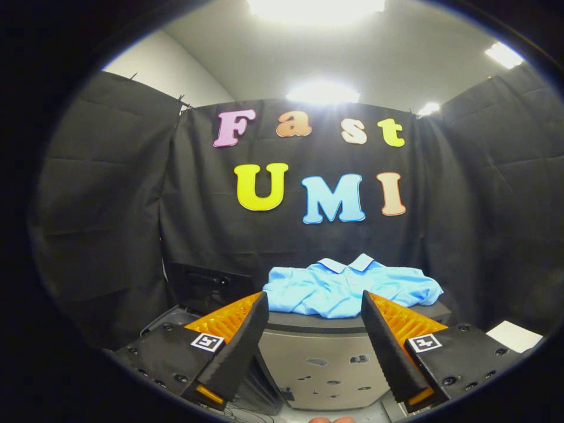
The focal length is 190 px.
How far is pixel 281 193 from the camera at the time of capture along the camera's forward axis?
1.105m

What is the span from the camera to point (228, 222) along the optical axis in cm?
109.4

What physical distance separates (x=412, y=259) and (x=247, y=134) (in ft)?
4.407

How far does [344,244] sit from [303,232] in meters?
0.244

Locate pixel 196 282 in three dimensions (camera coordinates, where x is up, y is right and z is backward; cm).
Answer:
(-26.4, -30.3, -56.8)

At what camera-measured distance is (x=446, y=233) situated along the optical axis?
777mm

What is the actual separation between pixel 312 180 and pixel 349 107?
2.296ft

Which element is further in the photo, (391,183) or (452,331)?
(391,183)

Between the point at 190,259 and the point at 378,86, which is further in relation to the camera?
the point at 378,86

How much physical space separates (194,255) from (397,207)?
4.043ft

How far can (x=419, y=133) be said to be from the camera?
1.020 meters

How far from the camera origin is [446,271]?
721 millimetres

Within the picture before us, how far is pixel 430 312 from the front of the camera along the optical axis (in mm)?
225

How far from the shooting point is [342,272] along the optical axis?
46.5 cm

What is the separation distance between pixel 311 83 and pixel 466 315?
3147 millimetres

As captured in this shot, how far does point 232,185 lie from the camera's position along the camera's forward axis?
1.118m

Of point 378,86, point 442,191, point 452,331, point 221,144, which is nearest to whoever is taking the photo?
point 452,331

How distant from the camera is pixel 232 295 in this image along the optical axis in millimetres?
528

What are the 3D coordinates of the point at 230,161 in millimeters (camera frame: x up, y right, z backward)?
(346, -330, -1125)

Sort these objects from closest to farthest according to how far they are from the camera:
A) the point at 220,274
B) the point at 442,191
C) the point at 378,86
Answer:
the point at 220,274
the point at 442,191
the point at 378,86

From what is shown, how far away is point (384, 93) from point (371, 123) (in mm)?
1573

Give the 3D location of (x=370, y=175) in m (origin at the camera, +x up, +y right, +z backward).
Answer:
(0.246, 0.507, -1.023)

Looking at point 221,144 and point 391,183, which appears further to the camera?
point 221,144
